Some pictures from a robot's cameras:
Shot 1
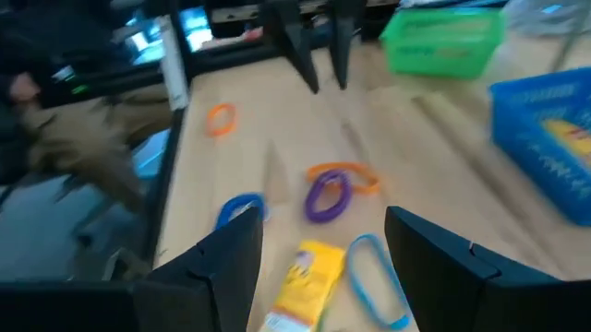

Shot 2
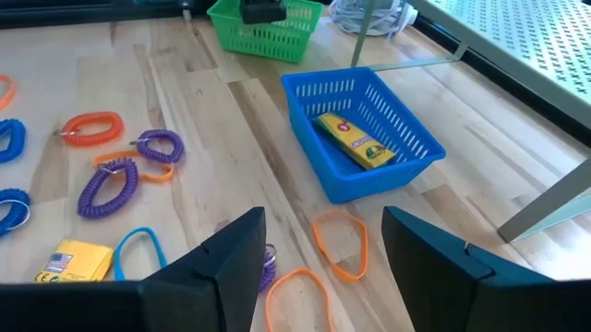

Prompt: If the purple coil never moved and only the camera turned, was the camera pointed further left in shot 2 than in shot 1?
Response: no

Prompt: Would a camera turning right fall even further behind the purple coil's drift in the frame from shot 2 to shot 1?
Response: no

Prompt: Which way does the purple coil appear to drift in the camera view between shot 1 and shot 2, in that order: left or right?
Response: left

